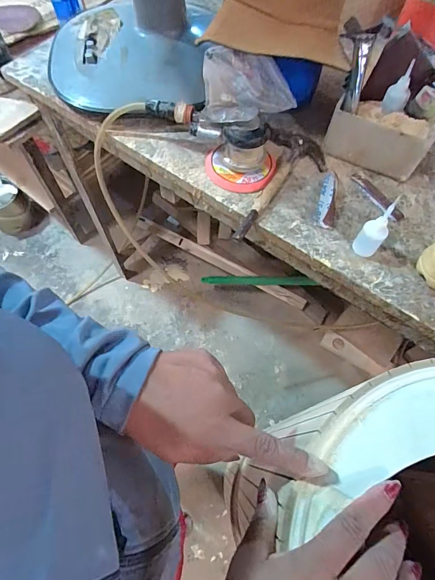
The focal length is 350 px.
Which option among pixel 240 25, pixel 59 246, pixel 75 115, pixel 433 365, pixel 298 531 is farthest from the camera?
pixel 59 246

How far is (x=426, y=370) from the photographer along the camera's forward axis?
29.5 centimetres

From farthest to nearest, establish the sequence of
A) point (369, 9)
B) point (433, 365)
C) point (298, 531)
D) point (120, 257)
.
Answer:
point (120, 257) > point (369, 9) > point (433, 365) > point (298, 531)

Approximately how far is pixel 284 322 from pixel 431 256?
0.91 metres

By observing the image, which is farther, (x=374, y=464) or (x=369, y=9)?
(x=369, y=9)

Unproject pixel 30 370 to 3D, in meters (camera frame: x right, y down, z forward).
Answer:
(-0.091, 0.039, 0.170)

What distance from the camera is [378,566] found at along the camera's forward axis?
23.0cm

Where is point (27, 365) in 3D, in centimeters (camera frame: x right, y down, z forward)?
(-9.2, 3.6, 16.9)

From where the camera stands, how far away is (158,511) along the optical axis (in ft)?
0.90

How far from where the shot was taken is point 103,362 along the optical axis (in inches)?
10.22

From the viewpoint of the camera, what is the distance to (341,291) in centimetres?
53.4

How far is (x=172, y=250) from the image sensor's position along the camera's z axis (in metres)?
1.45

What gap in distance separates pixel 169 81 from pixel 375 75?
1.067 feet

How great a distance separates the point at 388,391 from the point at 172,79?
22.42 inches

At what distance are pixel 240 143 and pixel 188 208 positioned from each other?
84.2cm

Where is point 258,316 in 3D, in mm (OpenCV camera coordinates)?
(162, 107, 1389)

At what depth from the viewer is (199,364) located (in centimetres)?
27.5

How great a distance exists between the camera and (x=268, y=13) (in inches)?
18.20

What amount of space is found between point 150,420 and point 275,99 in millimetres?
479

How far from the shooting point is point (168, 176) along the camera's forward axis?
58.8 centimetres

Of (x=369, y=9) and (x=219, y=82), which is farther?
(x=369, y=9)

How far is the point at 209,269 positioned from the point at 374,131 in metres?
0.96

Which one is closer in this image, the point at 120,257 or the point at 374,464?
the point at 374,464
